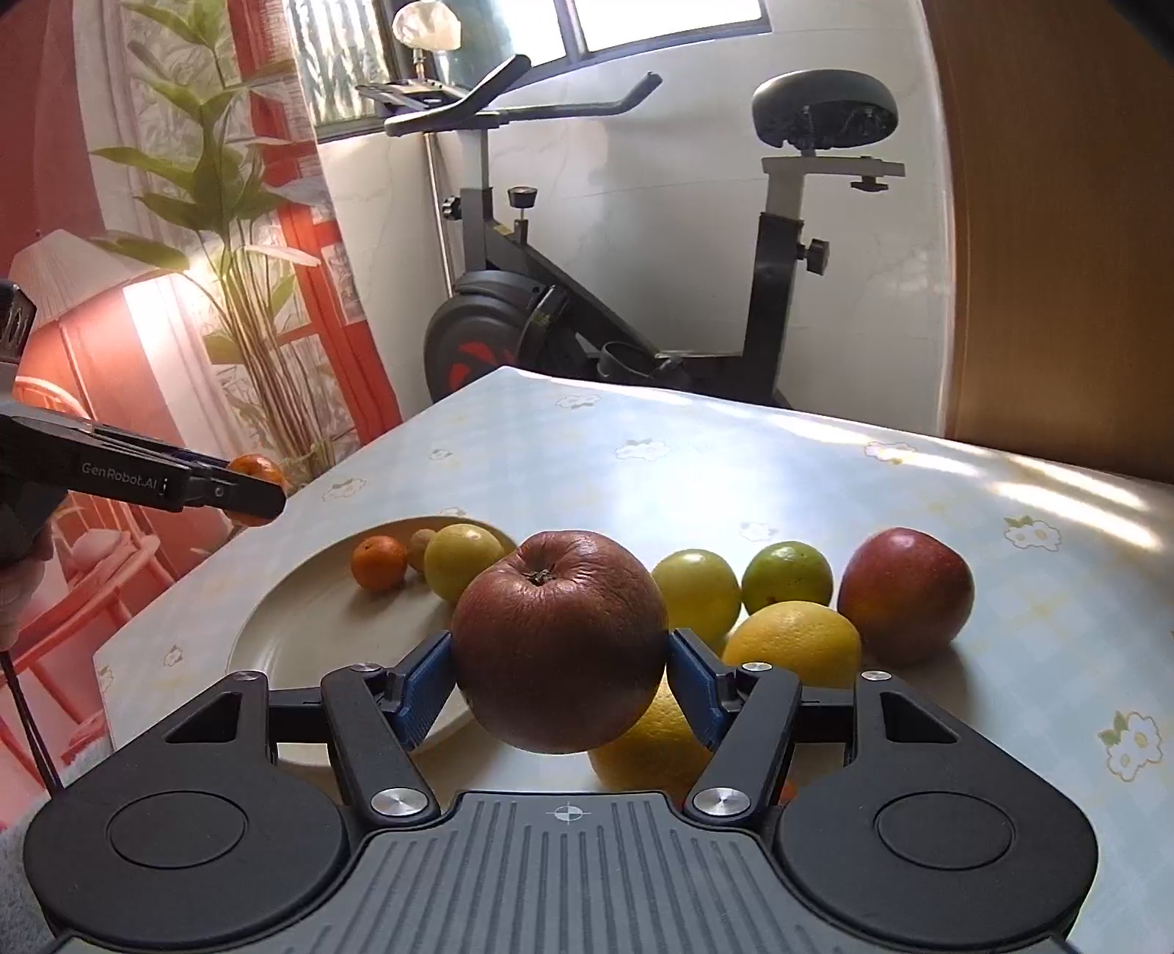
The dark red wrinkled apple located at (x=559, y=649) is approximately 54 mm in width.
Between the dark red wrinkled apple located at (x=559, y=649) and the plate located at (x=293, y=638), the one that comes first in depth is the dark red wrinkled apple.
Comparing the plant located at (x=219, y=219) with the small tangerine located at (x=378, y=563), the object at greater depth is the plant.
